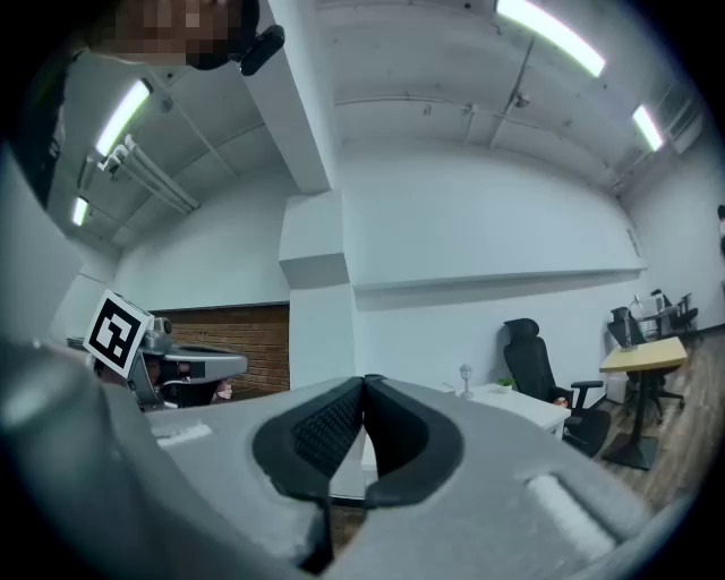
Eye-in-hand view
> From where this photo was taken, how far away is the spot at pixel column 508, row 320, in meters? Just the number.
1.078
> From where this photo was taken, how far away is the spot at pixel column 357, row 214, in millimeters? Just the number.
1241
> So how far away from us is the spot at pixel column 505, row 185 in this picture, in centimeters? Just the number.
122.1
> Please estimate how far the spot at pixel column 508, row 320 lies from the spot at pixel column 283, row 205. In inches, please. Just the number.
83.8
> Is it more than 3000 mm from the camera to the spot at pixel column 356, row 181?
No.
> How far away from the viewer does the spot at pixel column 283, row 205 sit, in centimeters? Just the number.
139.2
